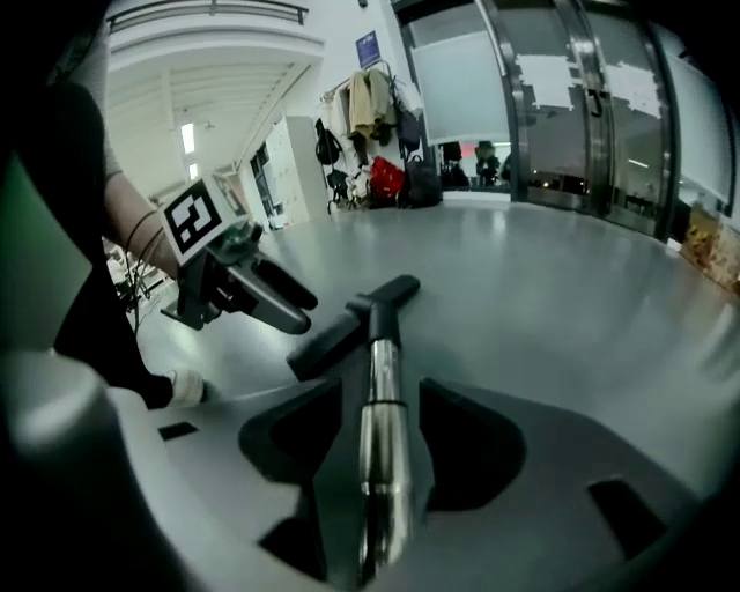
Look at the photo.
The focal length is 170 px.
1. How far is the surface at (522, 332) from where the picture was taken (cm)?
About 22.6 centimeters.
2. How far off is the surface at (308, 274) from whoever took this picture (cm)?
About 54.7 centimeters.
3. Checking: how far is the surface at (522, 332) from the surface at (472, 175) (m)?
About 2.028 meters.
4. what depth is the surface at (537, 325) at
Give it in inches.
About 9.0 inches.
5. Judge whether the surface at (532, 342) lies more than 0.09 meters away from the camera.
Yes.
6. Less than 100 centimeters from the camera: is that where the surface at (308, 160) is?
No.
